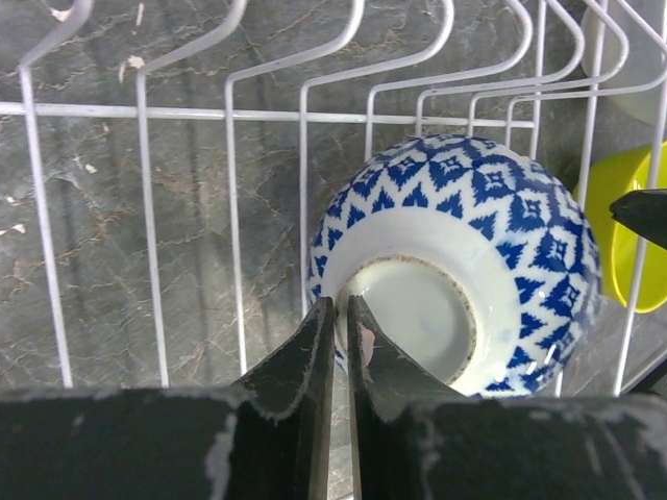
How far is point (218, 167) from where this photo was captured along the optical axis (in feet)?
0.618

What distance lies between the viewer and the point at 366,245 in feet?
0.477

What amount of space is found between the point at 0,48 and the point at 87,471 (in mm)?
168

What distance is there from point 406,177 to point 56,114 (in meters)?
0.123

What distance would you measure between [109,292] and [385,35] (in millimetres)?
168

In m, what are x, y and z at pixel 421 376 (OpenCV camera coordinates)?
(0.017, 0.024, 0.084)

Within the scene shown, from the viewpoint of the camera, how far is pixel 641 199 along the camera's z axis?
0.163 metres

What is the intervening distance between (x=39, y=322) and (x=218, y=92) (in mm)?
111

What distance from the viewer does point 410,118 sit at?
0.230 m

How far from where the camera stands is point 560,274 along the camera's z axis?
0.443 ft

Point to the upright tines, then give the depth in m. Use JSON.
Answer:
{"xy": [231, 207], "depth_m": 0.194}

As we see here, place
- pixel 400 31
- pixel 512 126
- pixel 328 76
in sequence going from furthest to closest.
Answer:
1. pixel 512 126
2. pixel 400 31
3. pixel 328 76

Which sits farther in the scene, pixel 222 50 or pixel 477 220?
pixel 222 50

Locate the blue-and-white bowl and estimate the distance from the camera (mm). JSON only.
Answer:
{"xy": [463, 246], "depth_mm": 134}

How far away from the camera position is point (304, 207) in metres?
0.211

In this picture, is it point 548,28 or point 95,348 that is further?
point 548,28

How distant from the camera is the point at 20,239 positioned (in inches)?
6.29

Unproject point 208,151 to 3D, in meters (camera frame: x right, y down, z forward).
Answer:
(-0.051, -0.040, 0.185)

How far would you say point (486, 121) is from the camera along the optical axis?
25.4 cm
